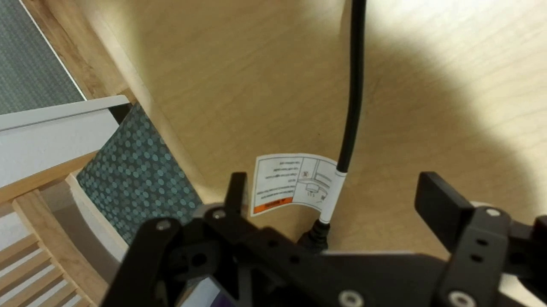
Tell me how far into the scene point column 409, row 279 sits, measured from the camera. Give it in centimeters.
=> 8.6cm
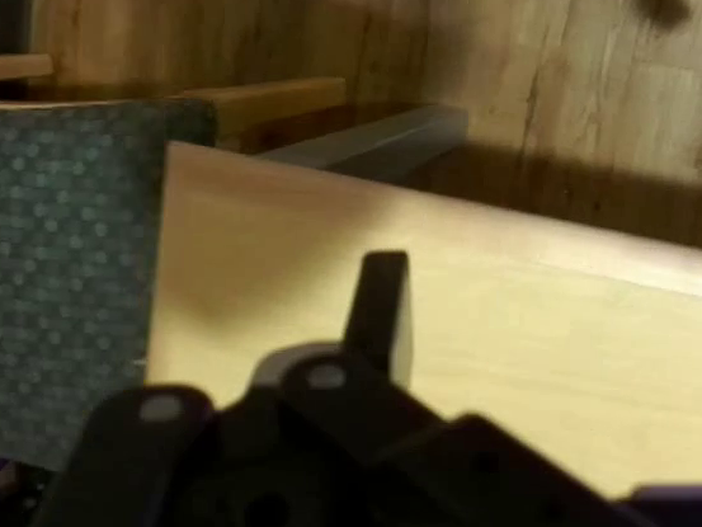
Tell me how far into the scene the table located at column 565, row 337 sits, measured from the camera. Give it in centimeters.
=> 59.5cm
